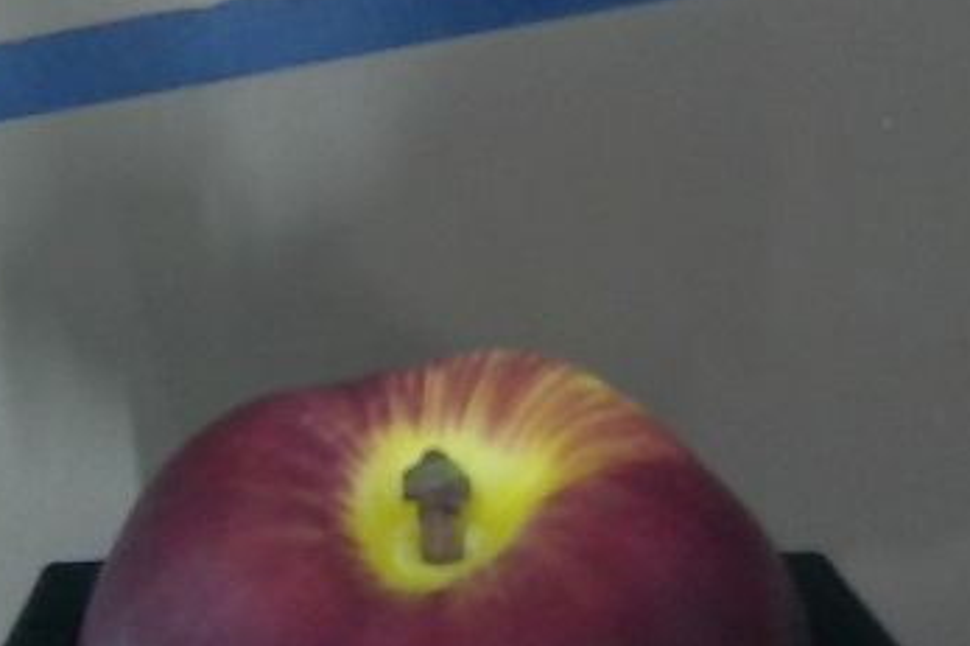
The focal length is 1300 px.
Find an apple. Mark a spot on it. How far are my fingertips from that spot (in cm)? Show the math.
Where the fingertips would meet: at (426, 604), depth ~ 16.0 cm
Apple: at (451, 580), depth ~ 12.8 cm
Ahead = object depth - fingertip depth = 12.8 - 16.0 = -3.2 cm
Right of the fingertips ~ 0.0 cm
Down from the fingertips ~ -1.4 cm
Straight-line distance = sqrt(ahead**2 + right**2 + down**2) = sqrt((-3.2)**2 + 0.0**2 + (-1.4)**2) = 3.5 cm
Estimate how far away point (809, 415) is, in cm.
15.7
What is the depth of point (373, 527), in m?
0.134
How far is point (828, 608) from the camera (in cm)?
13.4
